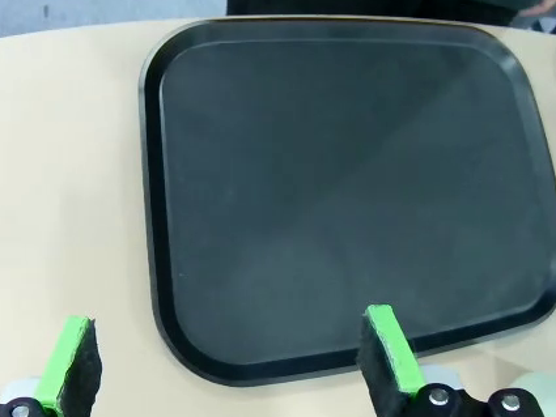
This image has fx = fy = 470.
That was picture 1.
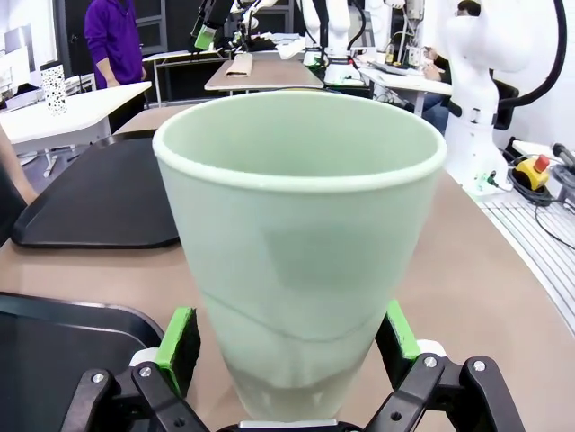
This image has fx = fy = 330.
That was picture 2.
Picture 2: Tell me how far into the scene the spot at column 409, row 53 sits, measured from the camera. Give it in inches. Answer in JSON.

{"result_in": 149.1}

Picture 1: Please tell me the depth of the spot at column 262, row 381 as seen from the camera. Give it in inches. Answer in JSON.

{"result_in": 11.5}

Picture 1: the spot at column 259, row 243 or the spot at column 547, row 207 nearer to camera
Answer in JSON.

{"result": "spot at column 259, row 243"}

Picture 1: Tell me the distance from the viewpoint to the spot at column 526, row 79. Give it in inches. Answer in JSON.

{"result_in": 15.4}

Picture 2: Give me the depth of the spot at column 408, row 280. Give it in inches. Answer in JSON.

{"result_in": 10.1}

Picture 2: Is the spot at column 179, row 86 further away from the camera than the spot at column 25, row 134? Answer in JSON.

{"result": true}

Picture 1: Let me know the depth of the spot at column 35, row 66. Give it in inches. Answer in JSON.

{"result_in": 12.7}

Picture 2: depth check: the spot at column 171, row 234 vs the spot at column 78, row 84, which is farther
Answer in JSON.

{"result": "spot at column 78, row 84"}

